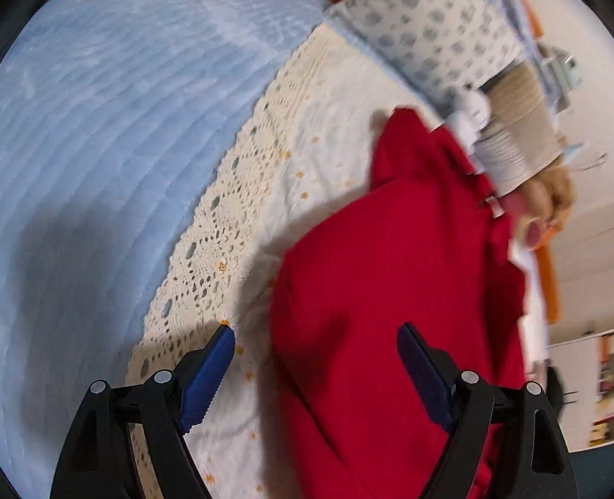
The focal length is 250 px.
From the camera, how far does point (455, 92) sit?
437mm

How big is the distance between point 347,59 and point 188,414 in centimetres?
35.5

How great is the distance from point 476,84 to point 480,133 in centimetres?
15.2

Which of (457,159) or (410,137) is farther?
(457,159)

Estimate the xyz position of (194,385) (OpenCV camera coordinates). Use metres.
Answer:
(-0.036, 0.042, 0.064)

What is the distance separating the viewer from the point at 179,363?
73 millimetres

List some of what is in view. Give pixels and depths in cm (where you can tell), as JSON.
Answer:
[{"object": "beige striped cushion", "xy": [518, 137]}, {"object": "blue-patterned white pillow", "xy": [433, 35]}, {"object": "small white soft toy", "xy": [469, 112], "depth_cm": 43.9}, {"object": "red woven garment", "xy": [392, 307]}, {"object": "ribbed pale-blue bedspread", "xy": [109, 137]}]

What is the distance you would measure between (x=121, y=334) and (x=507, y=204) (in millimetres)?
1054

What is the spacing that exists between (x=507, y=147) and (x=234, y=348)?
804mm

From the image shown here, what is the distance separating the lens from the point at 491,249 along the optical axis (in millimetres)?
284

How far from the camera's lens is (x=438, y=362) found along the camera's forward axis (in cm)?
7.3

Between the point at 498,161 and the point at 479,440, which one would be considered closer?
the point at 479,440

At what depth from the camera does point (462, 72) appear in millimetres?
390

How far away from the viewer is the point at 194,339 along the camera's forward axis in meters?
0.103

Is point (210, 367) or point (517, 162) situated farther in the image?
point (517, 162)

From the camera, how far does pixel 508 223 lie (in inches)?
14.08

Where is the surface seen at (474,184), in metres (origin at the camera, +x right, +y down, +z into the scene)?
(0.261, -0.105, 0.317)

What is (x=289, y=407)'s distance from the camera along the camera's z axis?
0.345 ft
